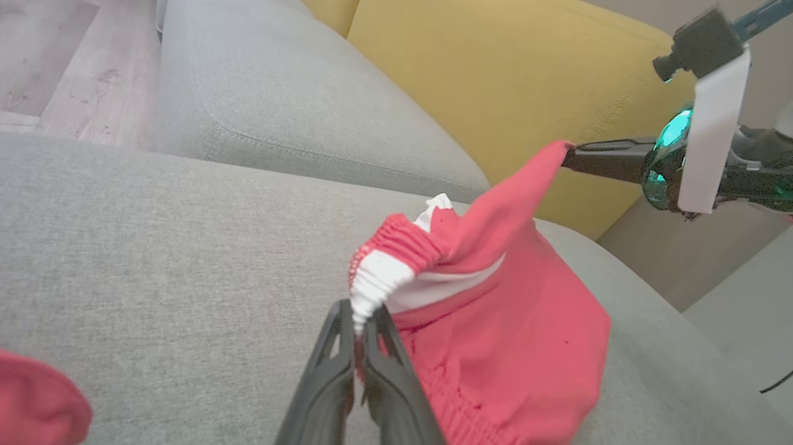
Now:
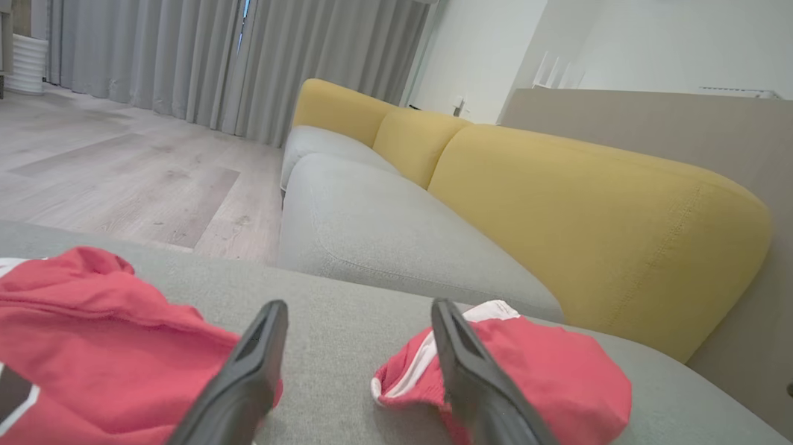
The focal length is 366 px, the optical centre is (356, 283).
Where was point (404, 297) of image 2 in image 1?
[320, 188]
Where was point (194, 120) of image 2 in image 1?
out of view
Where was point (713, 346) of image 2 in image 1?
[623, 225]
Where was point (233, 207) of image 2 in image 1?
[93, 57]
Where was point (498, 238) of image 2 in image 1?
[428, 104]
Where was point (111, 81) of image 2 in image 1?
out of view
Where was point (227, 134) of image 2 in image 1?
out of view
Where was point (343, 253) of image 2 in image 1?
[237, 122]
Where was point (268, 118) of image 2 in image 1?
out of view
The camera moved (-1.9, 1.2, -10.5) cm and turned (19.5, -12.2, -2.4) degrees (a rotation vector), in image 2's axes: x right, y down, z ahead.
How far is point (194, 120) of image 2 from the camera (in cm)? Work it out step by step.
Match in image 1: out of view, so can't triangulate
Depth by eye ≈ 317.8 cm
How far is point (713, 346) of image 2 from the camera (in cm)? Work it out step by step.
Match in image 1: (623, 225)
Lens distortion: too large to triangulate
Depth by eye ≈ 77.5 cm
